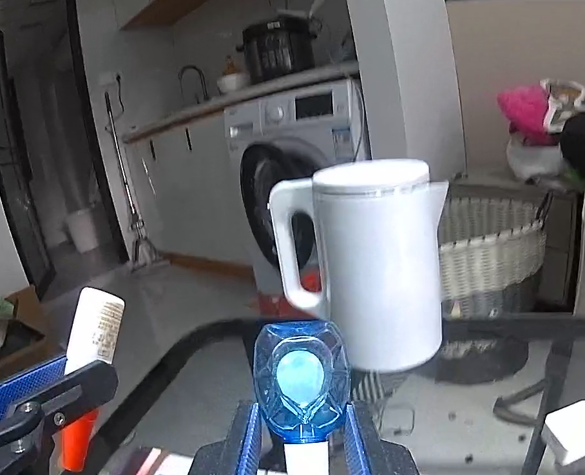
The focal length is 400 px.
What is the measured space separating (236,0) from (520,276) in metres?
2.074

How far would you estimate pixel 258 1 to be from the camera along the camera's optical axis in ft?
6.269

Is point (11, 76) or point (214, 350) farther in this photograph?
point (11, 76)

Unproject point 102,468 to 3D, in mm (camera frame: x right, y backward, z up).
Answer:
(-213, -340, -241)

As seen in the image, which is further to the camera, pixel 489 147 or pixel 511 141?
pixel 489 147

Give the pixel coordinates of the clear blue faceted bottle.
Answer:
(303,381)

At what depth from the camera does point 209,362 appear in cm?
53.1

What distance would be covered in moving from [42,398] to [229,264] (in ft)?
6.261

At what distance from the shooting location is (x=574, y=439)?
241 millimetres

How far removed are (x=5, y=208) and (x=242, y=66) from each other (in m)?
1.449

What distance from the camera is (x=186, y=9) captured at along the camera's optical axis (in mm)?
2221

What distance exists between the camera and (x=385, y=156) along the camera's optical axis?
116.3 centimetres

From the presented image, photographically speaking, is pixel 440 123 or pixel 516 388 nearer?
pixel 516 388

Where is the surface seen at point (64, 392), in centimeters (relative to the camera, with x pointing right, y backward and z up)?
(-9.1, -12.8, -5.7)

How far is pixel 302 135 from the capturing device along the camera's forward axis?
128.0 cm

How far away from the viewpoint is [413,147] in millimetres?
1135

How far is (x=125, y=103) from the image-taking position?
92.41 inches

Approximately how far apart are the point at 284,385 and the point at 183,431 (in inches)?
13.71
